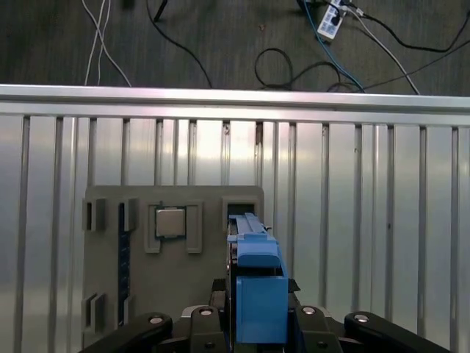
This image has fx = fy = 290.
Provide the 3D position vector of the small square silver processor chip in the camera's frame, axes x right, y down, z forward, in inches. -> (-2.8, 1.8, 12.8)
